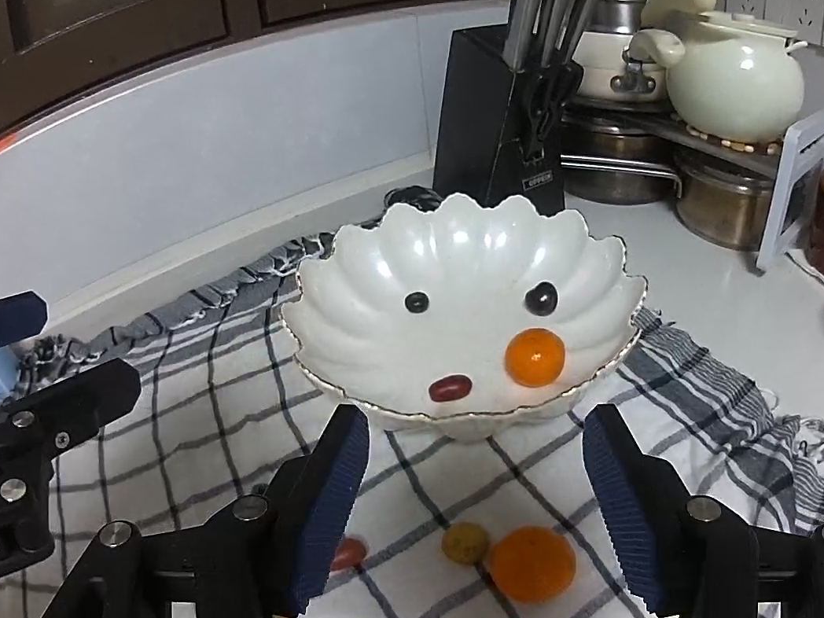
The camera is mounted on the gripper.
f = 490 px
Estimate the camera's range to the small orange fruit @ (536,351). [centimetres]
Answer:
34 centimetres
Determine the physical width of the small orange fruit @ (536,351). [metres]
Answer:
0.04 metres
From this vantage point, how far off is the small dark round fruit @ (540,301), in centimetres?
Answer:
42 centimetres
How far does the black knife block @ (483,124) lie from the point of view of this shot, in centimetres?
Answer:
48 centimetres
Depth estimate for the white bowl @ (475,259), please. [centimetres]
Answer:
48 centimetres
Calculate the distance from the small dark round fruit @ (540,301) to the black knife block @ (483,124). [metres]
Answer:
0.19 metres
